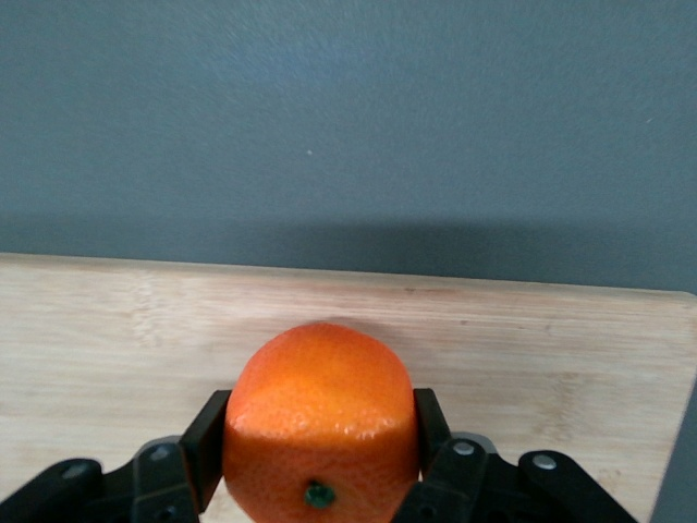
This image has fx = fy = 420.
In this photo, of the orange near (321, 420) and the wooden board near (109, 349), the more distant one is the wooden board.
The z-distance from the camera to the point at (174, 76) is 16.3 cm.
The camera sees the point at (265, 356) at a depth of 14.6 cm.
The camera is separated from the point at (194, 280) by 17.4 cm.
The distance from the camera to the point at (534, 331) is 17.7 cm.
